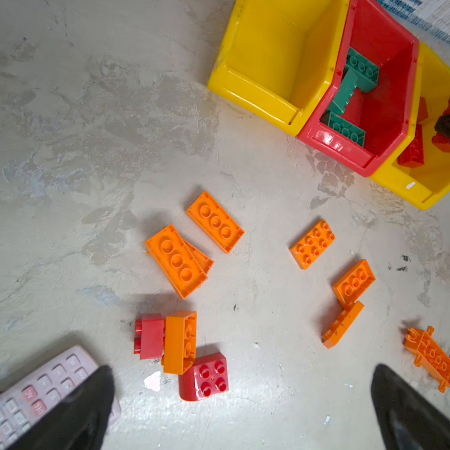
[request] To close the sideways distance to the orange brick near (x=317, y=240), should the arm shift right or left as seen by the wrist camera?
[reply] right
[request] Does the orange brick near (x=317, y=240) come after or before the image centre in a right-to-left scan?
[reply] before
